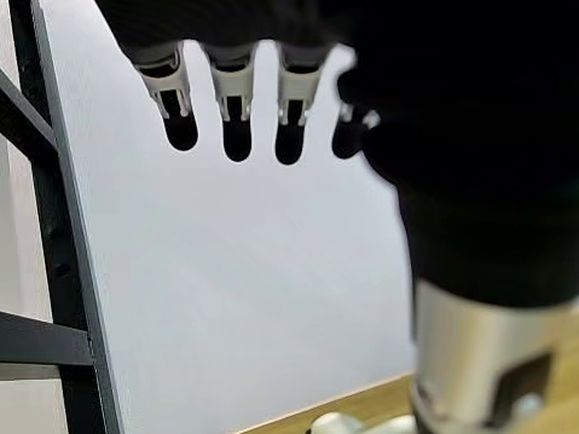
1. depth from camera for point (497, 306)
Use cm. No need to be exact.
Around 6 centimeters
2. Along the viewing direction, how far away is point (444, 270) in cm? No need to be exact.
Around 6 centimeters
3. Tell me the distance between point (328, 50) and point (553, 328). Use cm. No need to be exact.
Around 8 centimeters
